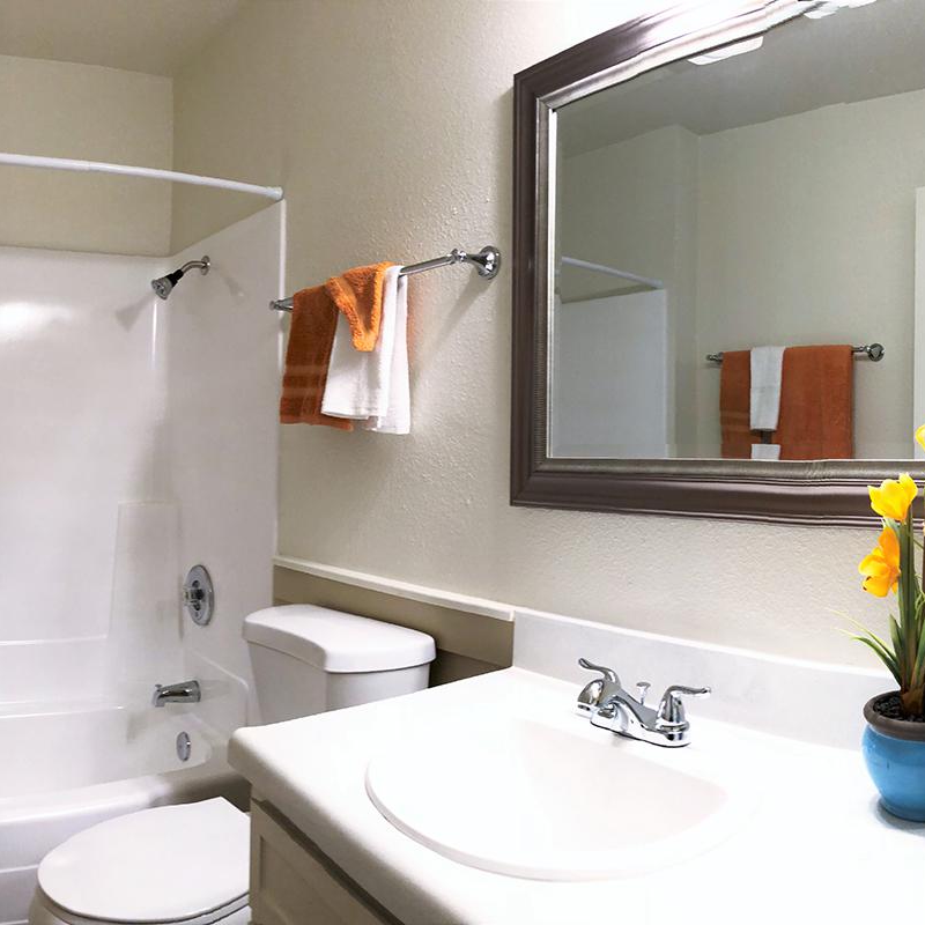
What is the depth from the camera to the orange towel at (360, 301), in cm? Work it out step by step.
Opposite edges: (362, 266), (363, 352)
Actual size across the view ~ 16.5 cm
Apparent size = sqrt((363 - 362)**2 + (352 - 266)**2) = 86 px
Focal length ~ 910 px
Distance = focal length * actual size / apparent size = 910 * 16.5 / 86 = 174.6 cm
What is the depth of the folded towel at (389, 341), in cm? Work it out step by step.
Opposite edges: (390, 267), (389, 434)
Actual size across the view ~ 32.0 cm
Apparent size = sqrt((390 - 389)**2 + (434 - 267)**2) = 167 px
Distance = focal length * actual size / apparent size = 910 * 32.0 / 167 = 174.4 cm
